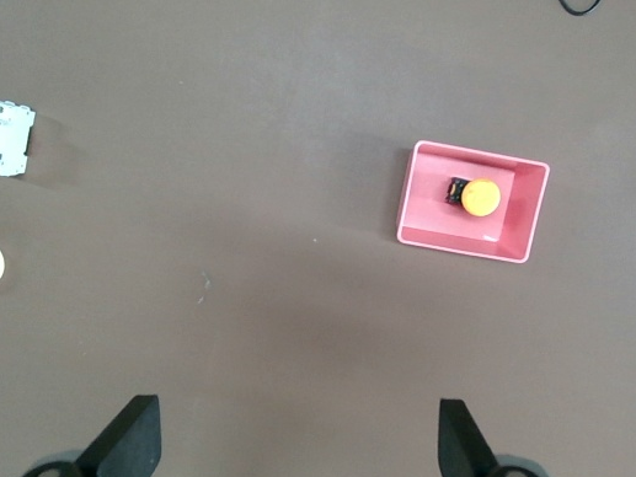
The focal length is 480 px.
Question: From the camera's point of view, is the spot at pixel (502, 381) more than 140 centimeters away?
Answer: no

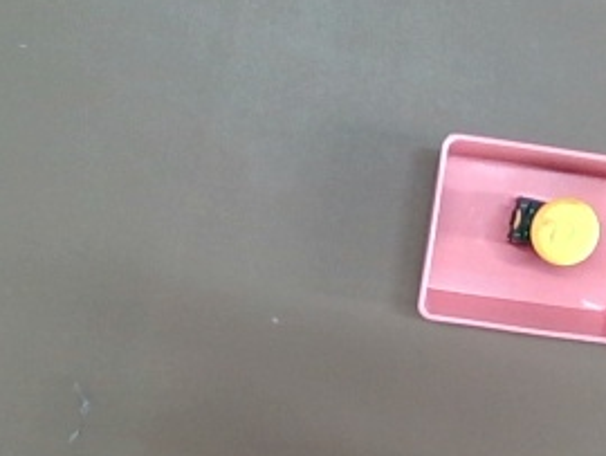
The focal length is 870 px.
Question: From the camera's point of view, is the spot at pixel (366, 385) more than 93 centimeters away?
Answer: no

